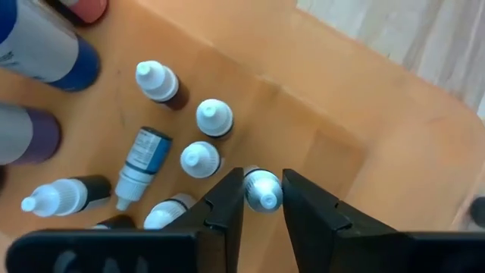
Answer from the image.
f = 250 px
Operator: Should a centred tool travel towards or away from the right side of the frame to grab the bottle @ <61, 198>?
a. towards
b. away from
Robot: b
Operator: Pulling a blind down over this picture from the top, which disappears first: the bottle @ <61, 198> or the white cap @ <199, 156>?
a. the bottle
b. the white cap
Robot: b
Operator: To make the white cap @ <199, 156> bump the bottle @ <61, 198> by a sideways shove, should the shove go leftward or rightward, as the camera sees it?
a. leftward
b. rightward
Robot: a
